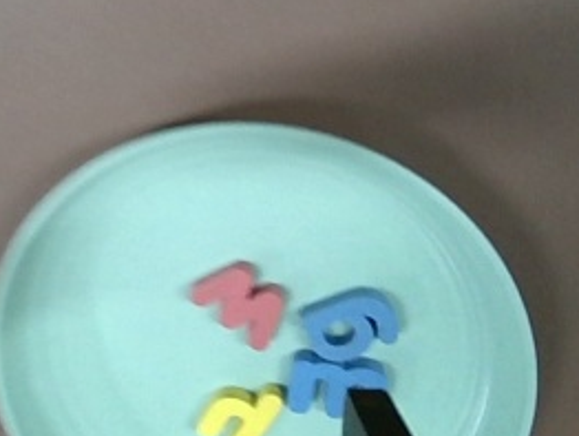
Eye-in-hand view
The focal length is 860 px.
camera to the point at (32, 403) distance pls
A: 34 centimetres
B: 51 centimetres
A
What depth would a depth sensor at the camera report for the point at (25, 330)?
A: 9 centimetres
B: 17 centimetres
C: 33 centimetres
C
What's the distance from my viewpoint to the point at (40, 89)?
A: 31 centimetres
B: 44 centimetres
A
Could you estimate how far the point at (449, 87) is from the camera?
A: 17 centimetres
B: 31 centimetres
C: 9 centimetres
B
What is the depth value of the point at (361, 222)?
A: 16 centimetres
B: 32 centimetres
B
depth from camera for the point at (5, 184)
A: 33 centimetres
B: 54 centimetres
A
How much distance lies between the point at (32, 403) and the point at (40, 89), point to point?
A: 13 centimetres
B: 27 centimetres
A
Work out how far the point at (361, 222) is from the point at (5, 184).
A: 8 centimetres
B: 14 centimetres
B
